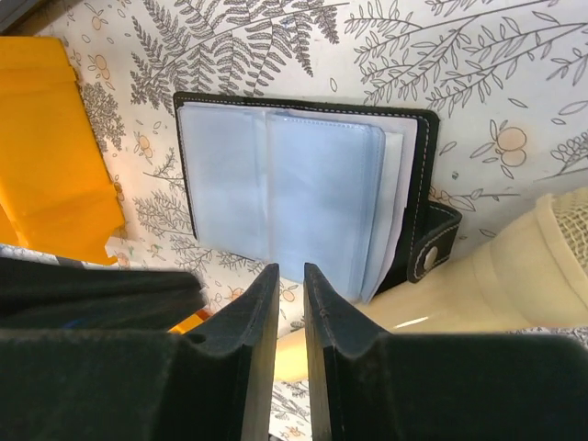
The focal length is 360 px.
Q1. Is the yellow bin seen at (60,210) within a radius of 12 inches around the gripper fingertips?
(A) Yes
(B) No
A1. A

